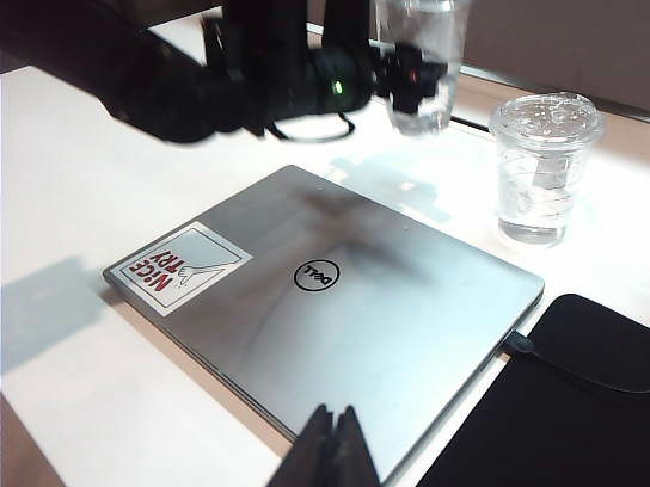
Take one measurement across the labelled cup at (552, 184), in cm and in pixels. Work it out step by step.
Actual span ~ 13.6 cm
Edge pixels: (543, 94), (558, 239)
Span in the image = sqrt((558 - 543)**2 + (239 - 94)**2) = 146 px
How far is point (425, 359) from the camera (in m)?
0.398
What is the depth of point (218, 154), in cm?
68.9
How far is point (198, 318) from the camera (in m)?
0.442
